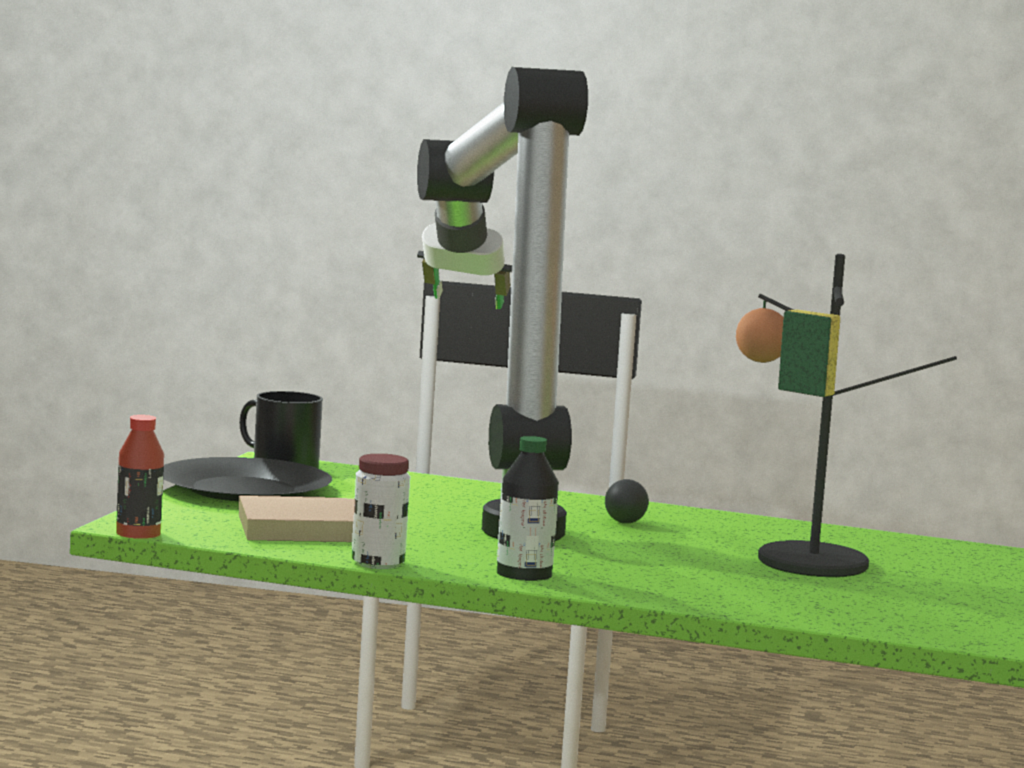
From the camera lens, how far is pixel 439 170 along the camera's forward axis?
10.125 ft

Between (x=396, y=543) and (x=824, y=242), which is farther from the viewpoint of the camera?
(x=824, y=242)

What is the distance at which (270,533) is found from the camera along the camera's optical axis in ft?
9.350

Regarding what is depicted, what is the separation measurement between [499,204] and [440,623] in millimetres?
944

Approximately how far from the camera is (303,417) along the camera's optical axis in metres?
3.215

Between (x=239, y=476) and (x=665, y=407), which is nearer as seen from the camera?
(x=239, y=476)

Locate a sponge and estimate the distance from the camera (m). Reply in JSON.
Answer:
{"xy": [809, 352], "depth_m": 2.713}

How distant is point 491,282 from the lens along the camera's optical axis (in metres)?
5.366

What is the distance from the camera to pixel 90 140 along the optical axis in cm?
548.5

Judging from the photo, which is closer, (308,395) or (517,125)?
(517,125)

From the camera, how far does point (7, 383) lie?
5613 millimetres

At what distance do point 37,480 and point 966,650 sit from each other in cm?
345.5

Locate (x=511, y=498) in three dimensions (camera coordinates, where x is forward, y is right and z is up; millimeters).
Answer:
(2735, -1, -130)

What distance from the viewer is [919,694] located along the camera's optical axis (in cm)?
507.9

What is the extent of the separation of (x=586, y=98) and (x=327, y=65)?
2.547 meters

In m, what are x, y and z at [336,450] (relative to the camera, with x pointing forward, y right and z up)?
(5.492, -0.400, -0.152)

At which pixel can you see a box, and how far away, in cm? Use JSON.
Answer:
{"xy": [297, 518], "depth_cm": 286.0}

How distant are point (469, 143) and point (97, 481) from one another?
2.789m

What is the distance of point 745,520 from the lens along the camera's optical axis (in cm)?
313.1
